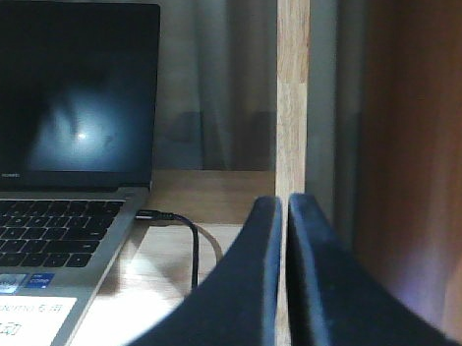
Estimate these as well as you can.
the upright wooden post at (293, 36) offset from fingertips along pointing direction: 167 millimeters
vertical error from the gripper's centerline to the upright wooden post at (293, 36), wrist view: up by 11 millimeters
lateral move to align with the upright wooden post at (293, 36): right by 7 millimeters
